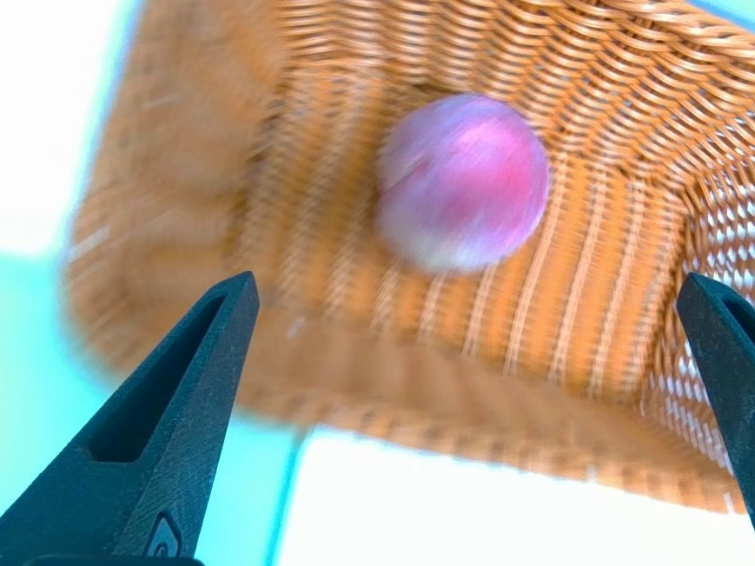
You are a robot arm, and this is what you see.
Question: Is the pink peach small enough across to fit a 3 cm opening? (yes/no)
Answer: No

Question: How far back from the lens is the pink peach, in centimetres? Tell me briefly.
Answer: That's 22 cm.

